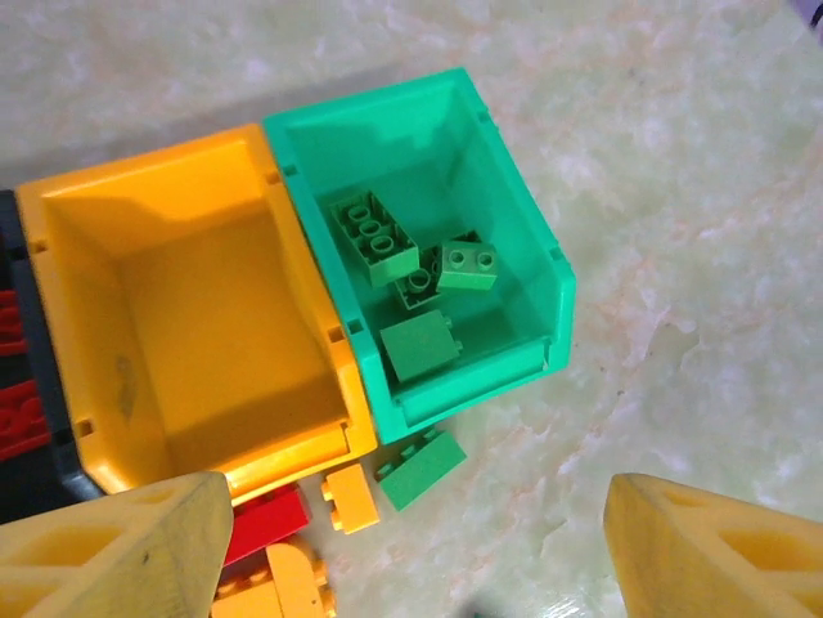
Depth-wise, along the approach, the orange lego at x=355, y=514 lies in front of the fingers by 0.109 m.
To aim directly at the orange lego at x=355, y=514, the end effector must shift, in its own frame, down.
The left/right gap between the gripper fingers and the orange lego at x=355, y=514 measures 0.033 m to the left.
